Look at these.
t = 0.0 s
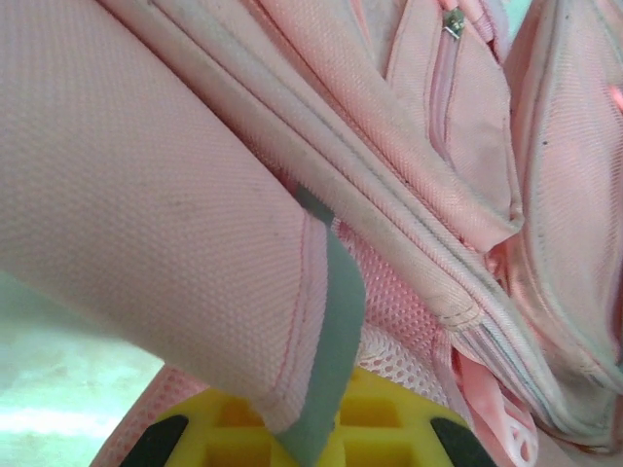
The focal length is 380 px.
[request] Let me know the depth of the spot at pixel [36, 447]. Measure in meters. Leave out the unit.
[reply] 0.164
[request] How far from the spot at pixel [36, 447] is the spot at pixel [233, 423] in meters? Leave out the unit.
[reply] 0.154
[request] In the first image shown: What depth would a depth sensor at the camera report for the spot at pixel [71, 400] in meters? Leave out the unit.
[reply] 0.170
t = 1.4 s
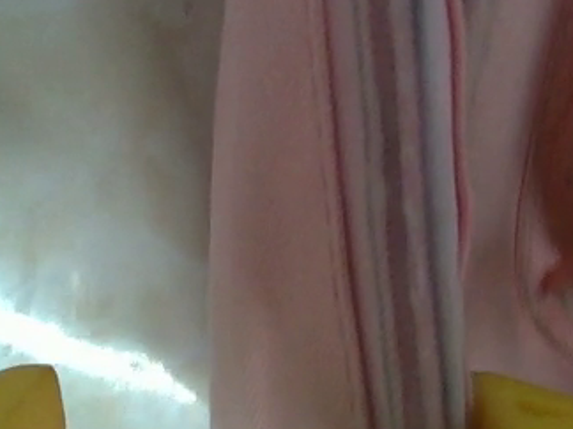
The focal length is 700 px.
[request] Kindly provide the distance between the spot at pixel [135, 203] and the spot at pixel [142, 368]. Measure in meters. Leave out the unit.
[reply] 0.040
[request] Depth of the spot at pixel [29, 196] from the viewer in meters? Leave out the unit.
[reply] 0.131
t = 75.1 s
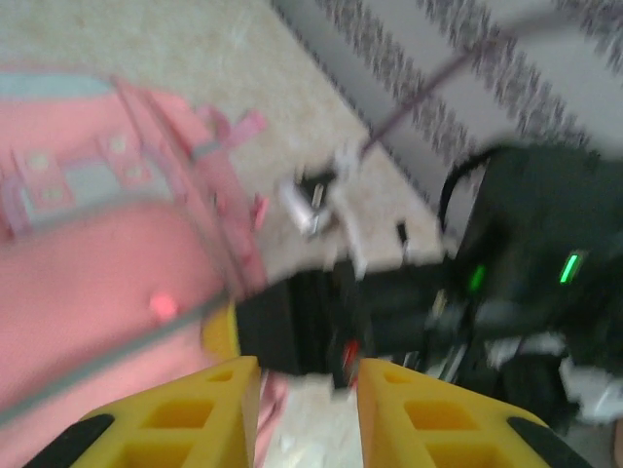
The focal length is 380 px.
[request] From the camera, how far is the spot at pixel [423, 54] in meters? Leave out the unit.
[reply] 0.650
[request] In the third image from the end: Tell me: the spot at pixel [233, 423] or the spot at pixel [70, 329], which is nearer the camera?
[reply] spot at pixel [233, 423]
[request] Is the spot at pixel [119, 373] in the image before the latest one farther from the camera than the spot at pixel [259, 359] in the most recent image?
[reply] nope
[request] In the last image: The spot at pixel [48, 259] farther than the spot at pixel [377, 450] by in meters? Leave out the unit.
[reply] 0.181
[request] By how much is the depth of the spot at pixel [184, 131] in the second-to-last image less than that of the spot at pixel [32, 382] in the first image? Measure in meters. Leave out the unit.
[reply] 0.022
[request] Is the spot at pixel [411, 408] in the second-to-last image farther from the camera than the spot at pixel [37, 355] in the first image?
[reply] nope
